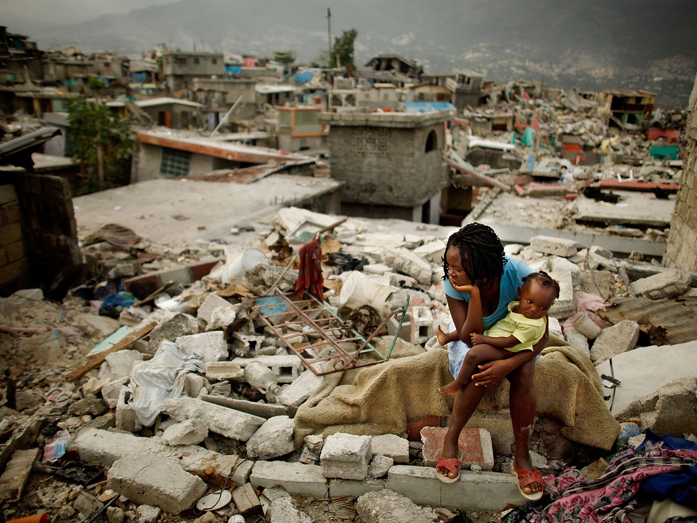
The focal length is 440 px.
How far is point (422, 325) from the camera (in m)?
3.957
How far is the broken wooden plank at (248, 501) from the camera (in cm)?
278.1
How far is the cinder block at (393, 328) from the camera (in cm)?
412.1
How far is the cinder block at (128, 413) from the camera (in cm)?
339.8
